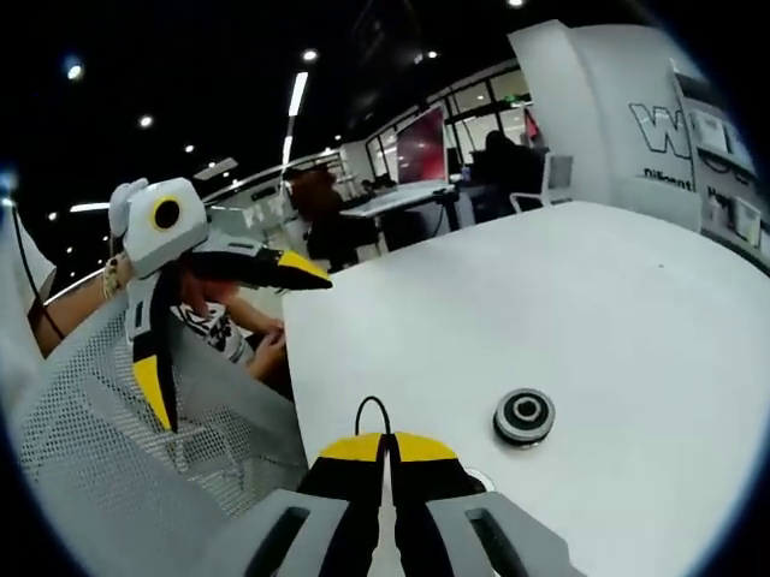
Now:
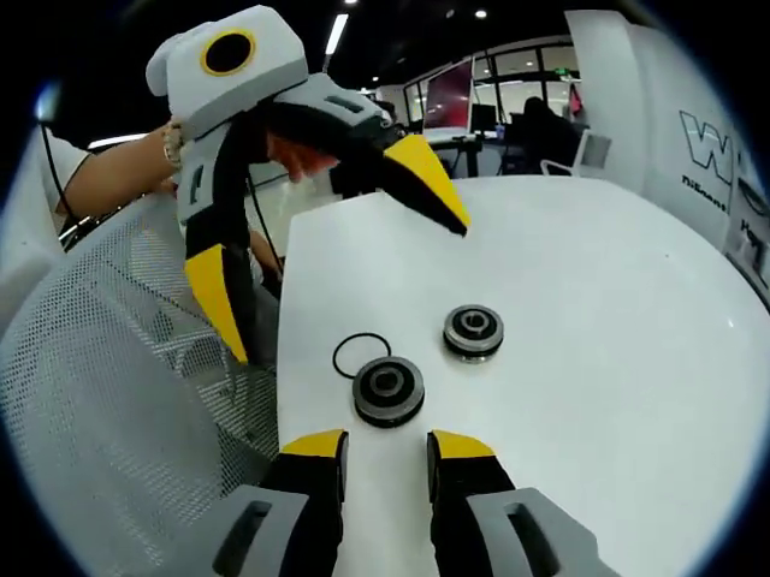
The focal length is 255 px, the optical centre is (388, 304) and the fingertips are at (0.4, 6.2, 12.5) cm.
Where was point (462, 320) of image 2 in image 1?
[514, 409]
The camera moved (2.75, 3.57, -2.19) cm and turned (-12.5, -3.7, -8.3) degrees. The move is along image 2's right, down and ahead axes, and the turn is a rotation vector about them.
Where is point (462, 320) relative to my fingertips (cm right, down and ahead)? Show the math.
Same point in image 1: (514, 409)
Lens distortion: too large to triangulate
Estimated depth: about 16.7 cm
Right of the camera: about 5.0 cm
Down from the camera: about 1.1 cm
From the fingertips = (right, down, depth) - fingertips = (5.0, 1.1, 16.7) - (0.4, 6.2, 12.5) = (4.6, -5.1, 4.2) cm
Is that point where the fingertips would close? no
